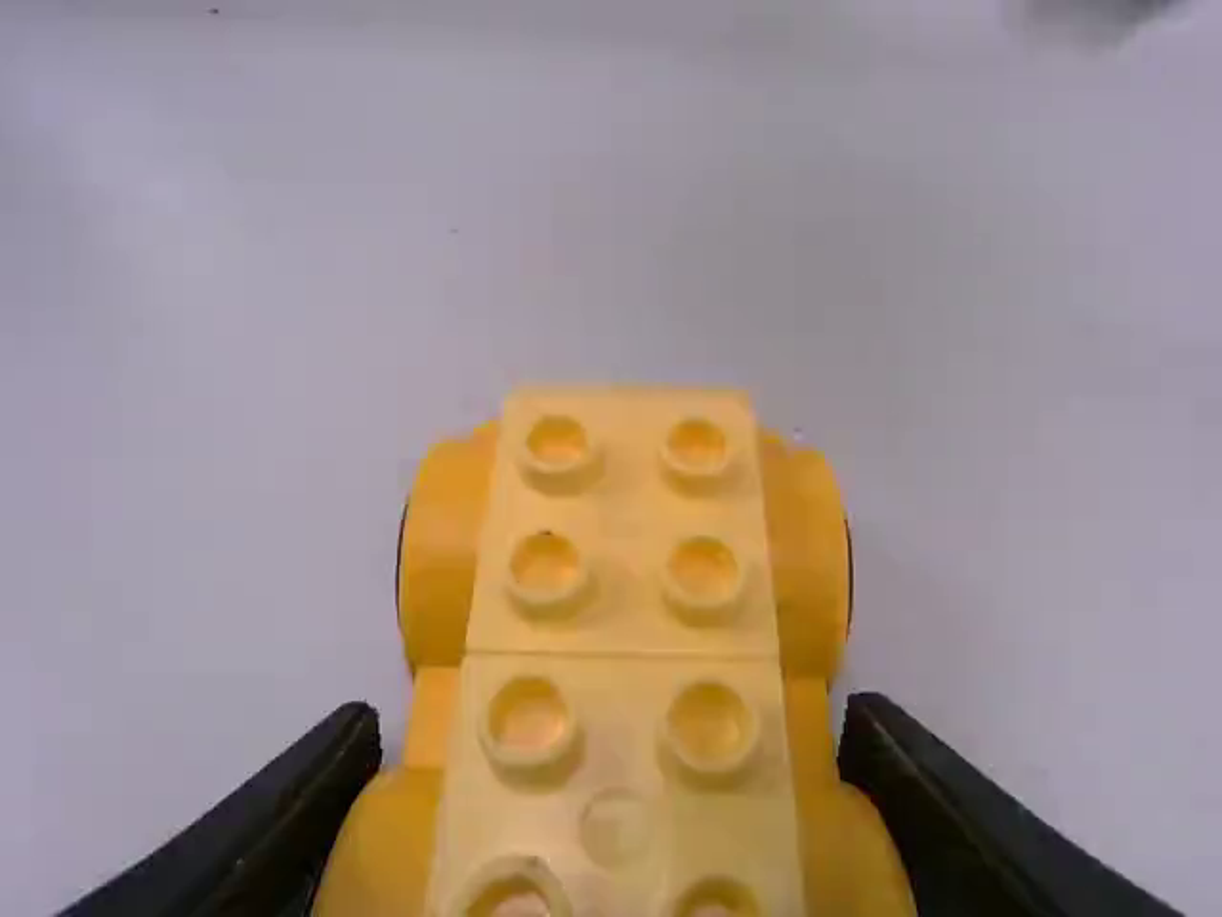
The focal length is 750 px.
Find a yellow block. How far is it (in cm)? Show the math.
Position in the image: (617, 784)
Opposite edges: (445, 786), (791, 786)
Size in the image = 791 - 445 = 346 px
Real size ≈ 3.1 cm
Distance = focal length × real size / size in the image = 750 × 3.1 / 346 = 6.7 cm
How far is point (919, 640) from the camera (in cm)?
12.2
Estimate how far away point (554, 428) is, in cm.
9.1
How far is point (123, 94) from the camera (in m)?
0.21
